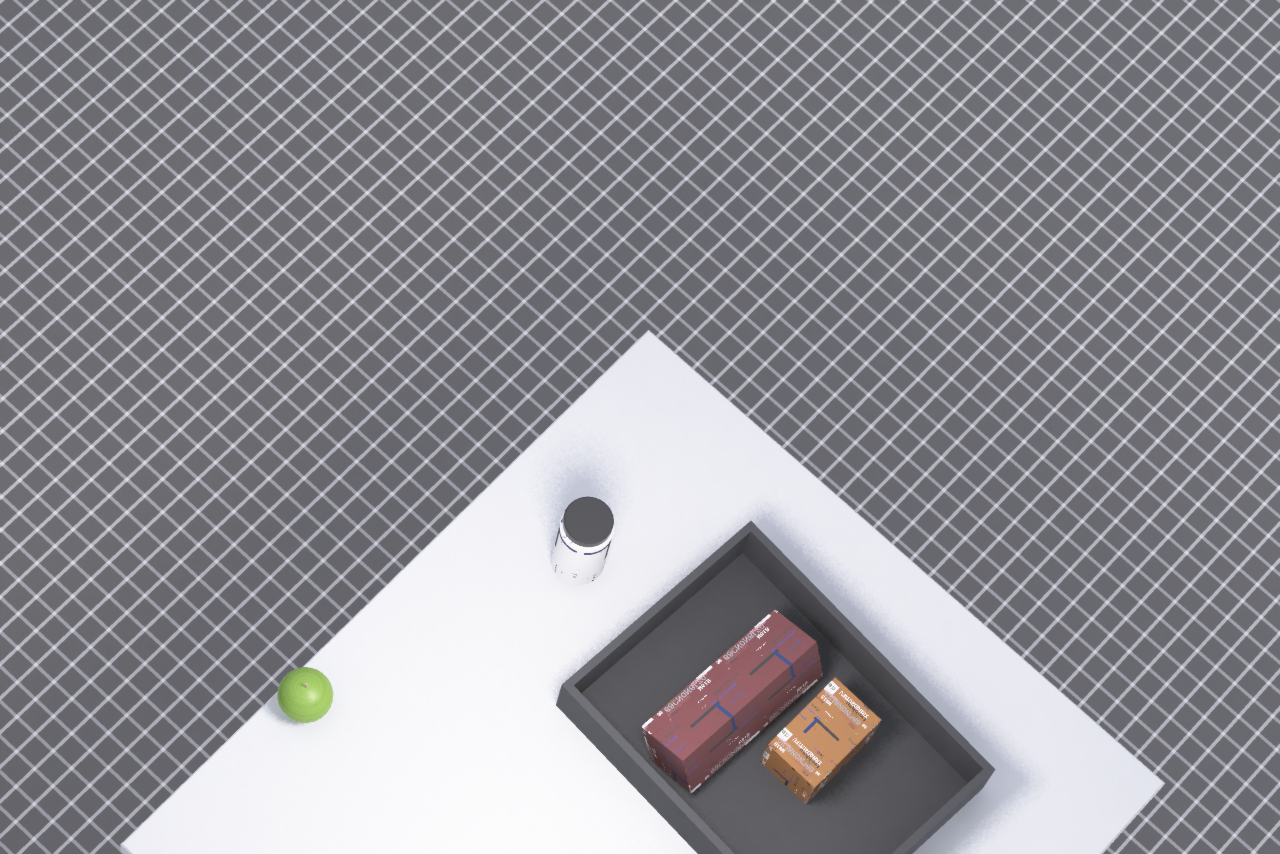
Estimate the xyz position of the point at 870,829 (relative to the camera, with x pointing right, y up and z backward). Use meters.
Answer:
(0.263, -0.458, -4.334)

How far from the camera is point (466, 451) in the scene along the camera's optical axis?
526.6 cm

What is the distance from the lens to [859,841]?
432.7 cm

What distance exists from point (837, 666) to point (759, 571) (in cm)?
14.5

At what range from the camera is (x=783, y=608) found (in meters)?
4.42

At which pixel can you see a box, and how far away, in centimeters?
(732, 700), 428.6 centimeters

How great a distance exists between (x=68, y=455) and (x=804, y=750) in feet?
4.48

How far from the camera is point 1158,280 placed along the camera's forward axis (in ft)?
17.98

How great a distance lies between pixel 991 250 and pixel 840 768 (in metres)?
1.32

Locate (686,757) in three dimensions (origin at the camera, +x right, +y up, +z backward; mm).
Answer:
(52, -369, -4249)

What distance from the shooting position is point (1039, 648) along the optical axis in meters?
5.25

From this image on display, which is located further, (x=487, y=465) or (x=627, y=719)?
(x=487, y=465)

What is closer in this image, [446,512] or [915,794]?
[915,794]

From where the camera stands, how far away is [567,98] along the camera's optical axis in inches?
216.10

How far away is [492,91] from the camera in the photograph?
17.979ft

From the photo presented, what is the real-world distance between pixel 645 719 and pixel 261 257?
1.26m

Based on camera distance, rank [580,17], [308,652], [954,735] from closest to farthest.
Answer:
1. [954,735]
2. [308,652]
3. [580,17]

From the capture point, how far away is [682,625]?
4.40 m
